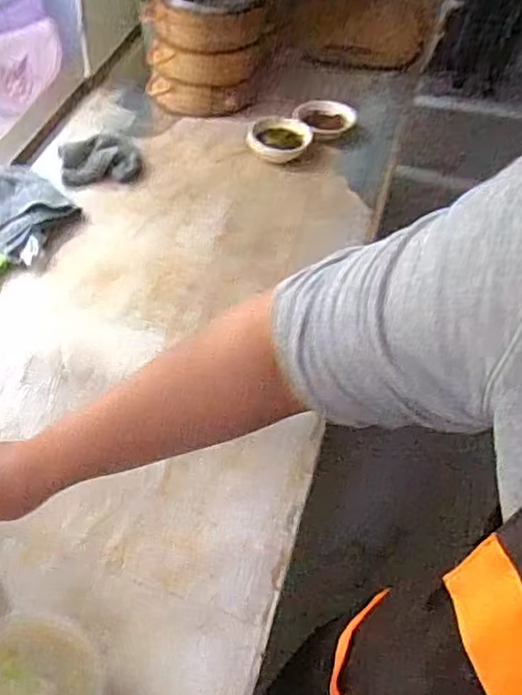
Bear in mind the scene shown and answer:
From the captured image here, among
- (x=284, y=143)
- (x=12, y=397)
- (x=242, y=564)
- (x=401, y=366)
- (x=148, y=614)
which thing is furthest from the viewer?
(x=284, y=143)

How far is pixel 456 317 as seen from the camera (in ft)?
0.861

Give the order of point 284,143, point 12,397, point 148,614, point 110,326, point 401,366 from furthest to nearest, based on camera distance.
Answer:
point 284,143, point 110,326, point 12,397, point 148,614, point 401,366

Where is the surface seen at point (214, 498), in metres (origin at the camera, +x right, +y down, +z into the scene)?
(-0.048, 0.153, 0.597)

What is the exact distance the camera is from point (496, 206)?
0.839 feet

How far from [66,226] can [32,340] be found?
20.8 centimetres

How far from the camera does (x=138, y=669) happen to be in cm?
46.4

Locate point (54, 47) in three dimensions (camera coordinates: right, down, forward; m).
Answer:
(-0.390, -0.530, 1.204)

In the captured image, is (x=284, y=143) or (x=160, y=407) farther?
(x=284, y=143)

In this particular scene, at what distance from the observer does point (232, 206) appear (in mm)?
936

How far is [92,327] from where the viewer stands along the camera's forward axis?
2.435 ft

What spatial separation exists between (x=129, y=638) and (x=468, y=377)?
0.372 meters

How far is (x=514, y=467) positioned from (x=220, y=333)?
0.206 metres

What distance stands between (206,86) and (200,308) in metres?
0.463

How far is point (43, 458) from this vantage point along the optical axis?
0.406 metres

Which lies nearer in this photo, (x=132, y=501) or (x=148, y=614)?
(x=148, y=614)

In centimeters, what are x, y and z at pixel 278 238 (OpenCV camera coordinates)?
(1.3, -13.7, 90.4)

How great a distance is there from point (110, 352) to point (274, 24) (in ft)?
2.158

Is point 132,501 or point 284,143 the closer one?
point 132,501

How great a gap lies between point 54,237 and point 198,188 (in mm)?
231

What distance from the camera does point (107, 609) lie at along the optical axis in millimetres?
493

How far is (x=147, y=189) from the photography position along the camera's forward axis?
0.935m

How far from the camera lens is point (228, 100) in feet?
3.634
